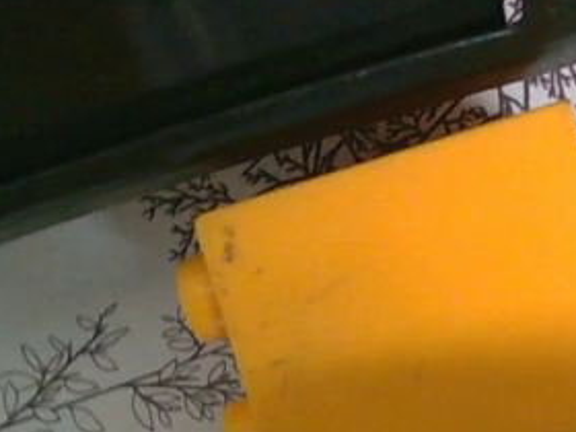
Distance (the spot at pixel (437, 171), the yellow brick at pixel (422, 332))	1.5 centimeters
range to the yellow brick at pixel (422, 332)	7.5 centimeters
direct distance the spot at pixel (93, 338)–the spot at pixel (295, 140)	5.0 centimeters
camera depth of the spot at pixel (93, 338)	11.5 centimeters
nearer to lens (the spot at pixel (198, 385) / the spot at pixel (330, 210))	the spot at pixel (330, 210)
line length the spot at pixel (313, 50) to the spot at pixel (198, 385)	5.7 centimeters
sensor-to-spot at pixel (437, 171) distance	7.6 centimeters
